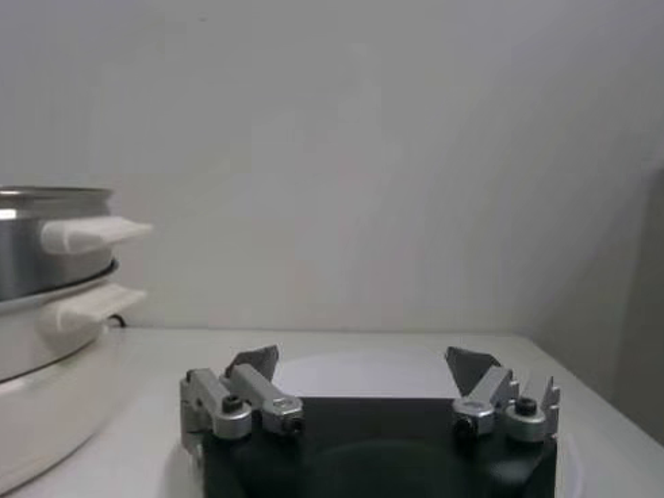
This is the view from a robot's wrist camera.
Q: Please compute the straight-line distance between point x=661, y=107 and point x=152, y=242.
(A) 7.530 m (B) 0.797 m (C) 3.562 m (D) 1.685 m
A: (B)
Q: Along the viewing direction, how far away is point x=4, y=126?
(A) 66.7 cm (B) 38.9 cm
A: (A)
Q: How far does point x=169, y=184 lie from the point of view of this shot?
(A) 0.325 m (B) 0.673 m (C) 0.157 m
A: (B)
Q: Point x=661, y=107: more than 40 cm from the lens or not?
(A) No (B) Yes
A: (B)
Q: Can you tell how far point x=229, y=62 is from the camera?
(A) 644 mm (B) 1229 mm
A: (A)
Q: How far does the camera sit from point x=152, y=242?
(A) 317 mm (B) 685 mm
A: (B)
